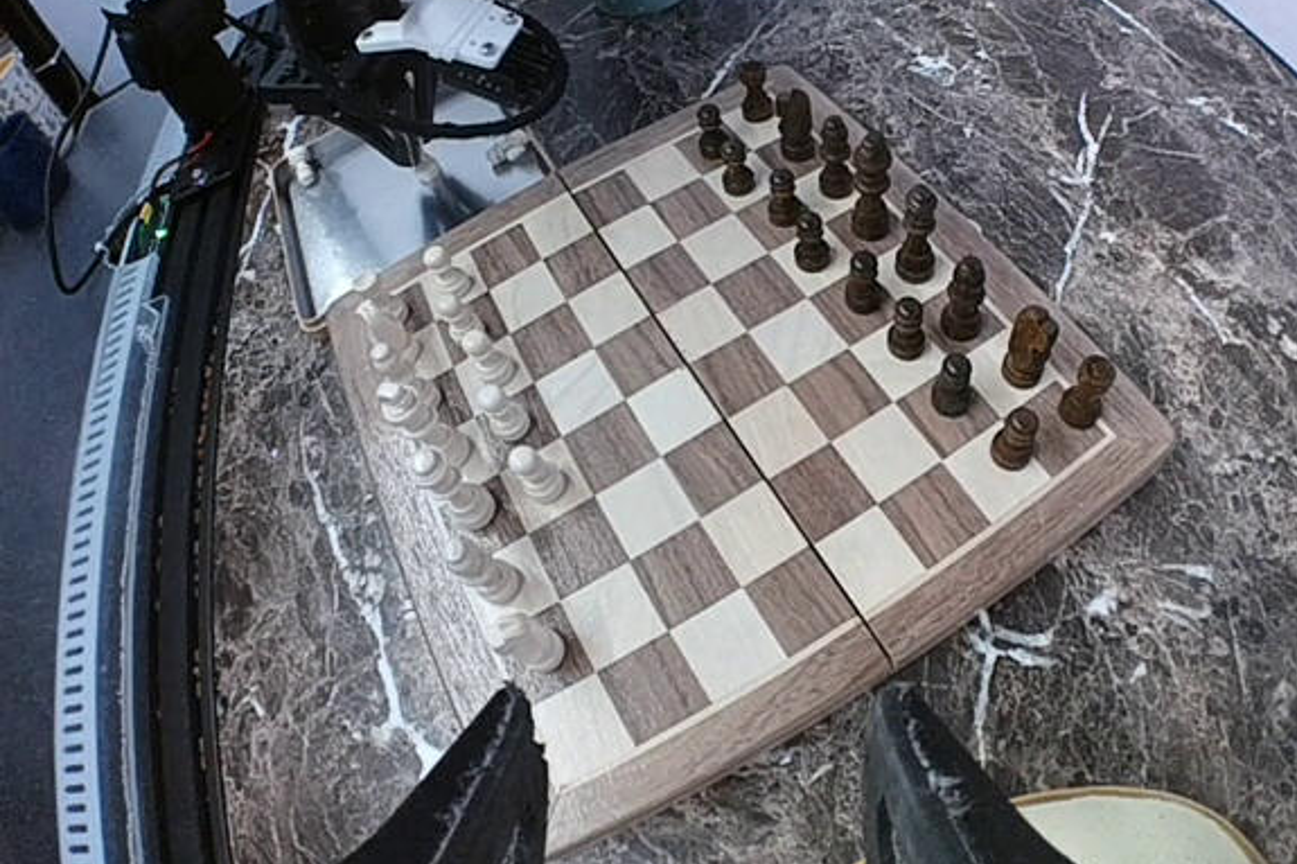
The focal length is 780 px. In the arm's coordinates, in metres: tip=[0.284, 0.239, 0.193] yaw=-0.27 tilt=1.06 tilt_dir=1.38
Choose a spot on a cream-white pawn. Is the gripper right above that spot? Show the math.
Cream-white pawn: at (499, 580)
Where the gripper would land: (777, 776)
Gap right in the image ≈ -0.096 m
Gap up in the image ≈ 0.067 m
Image right, in the arm's axes = (cos(yaw), sin(yaw)) = (cos(-0.27), sin(-0.27)) = (0.964, -0.267)
Image up, in the arm's axes = (-sin(yaw), cos(yaw)) = (0.267, 0.964)
Move = gap right × image right + gap up × image up = -0.096 × (0.964, -0.267) + 0.067 × (0.267, 0.964) = (-0.075, 0.090) m
New position = tip + move = (0.284, 0.239) + (-0.075, 0.090) = (0.209, 0.329) m
Length of the move = √((-0.075)² + 0.090²) = 0.117 m
Lined up (within 0.02 m)? 0.117 ≥ 0.02, so no
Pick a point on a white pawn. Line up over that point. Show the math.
White pawn: at (544, 483)
Where the gripper would land: (777, 776)
Gap right in the image ≈ -0.083 m
Gap up in the image ≈ 0.107 m
Image right, in the arm's axes = (cos(yaw), sin(yaw)) = (cos(-0.27), sin(-0.27)) = (0.964, -0.267)
Image up, in the arm's axes = (-sin(yaw), cos(yaw)) = (0.267, 0.964)
Move = gap right × image right + gap up × image up = -0.083 × (0.964, -0.267) + 0.107 × (0.267, 0.964) = (-0.051, 0.125) m
New position = tip + move = (0.284, 0.239) + (-0.051, 0.125) = (0.233, 0.364) m
Length of the move = √((-0.051)² + 0.125²) = 0.135 m
Lined up before the move (within 0.02 m)? 0.135 ≥ 0.02, so no
